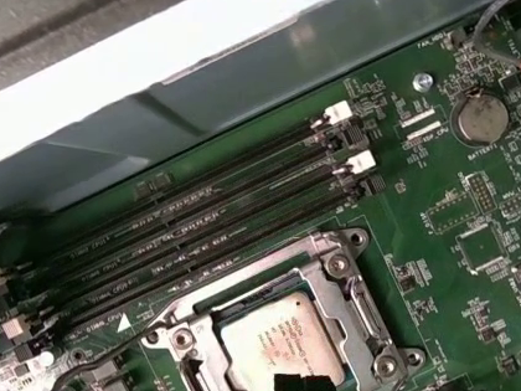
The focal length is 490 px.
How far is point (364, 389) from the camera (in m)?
0.197
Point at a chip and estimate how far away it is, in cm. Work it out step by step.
Position in the image: (282, 337)
Edge pixels: (232, 378), (326, 333)
Size in the image = √((326 − 232)² + (378 − 333)²) = 104 px
Physical size ≈ 4.2 cm
Distance = focal length × physical size ÷ size in the image = 490 × 4.2 ÷ 104 = 19.8 cm
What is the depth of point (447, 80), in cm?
20.1
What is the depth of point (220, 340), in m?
0.196
